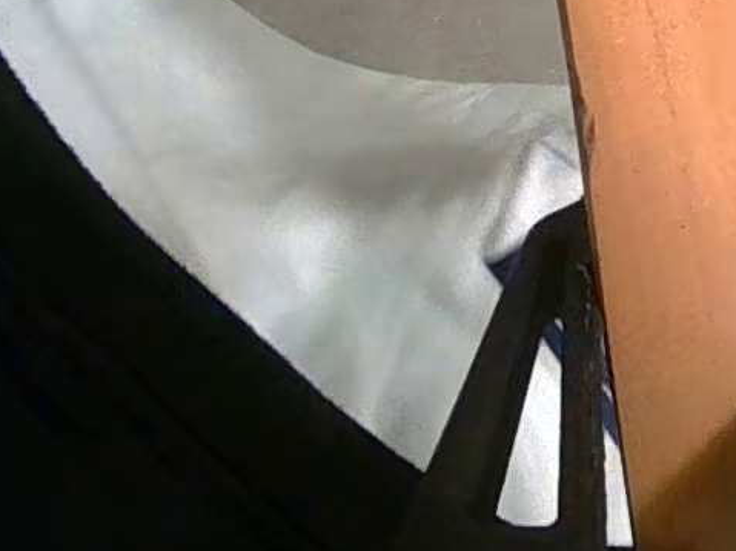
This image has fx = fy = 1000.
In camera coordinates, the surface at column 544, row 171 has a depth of 215 millimetres.
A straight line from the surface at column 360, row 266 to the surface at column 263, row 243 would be 21 millimetres long.
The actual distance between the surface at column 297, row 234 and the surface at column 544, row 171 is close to 56 millimetres.
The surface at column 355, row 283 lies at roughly 225 millimetres from the camera.
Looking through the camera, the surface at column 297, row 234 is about 227 millimetres away.
